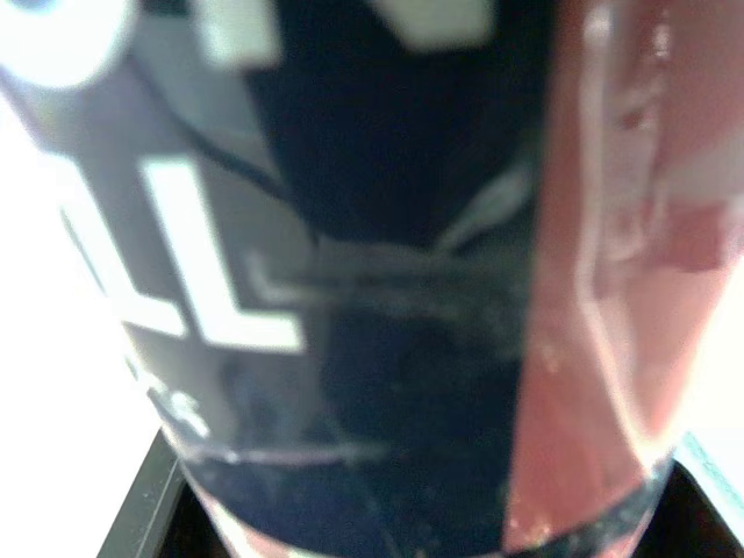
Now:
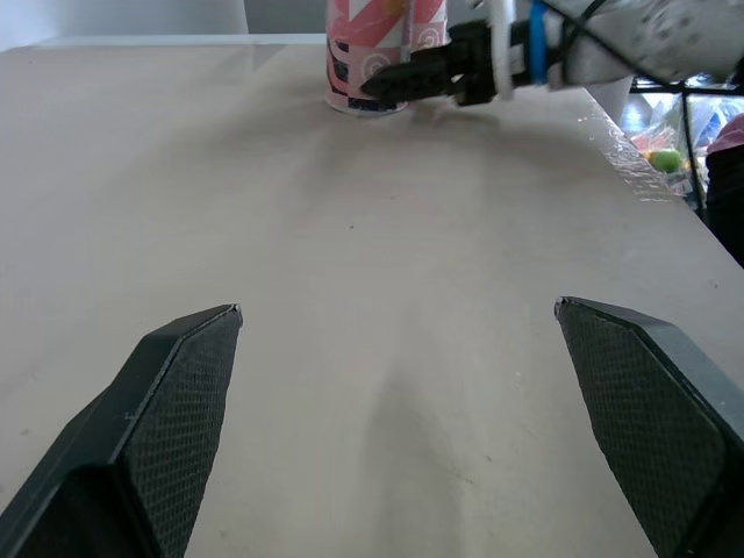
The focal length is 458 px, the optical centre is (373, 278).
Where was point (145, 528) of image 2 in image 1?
on the gripper
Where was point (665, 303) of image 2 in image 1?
out of view
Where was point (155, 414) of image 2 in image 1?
on the gripper
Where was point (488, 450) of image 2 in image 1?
out of view
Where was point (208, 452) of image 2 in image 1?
on the gripper
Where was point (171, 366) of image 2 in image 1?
on the gripper
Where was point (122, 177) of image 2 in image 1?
out of view
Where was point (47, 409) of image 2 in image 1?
out of view
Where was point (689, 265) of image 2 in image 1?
out of view
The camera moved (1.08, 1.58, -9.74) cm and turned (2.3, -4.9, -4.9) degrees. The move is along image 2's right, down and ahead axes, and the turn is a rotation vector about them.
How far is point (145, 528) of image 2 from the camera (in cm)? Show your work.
In image 1: it moves with the camera, so can't triangulate
Estimated depth ≈ 6.1 cm
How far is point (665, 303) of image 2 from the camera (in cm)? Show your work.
In image 1: out of view, so can't triangulate
Estimated depth ≈ 19.0 cm
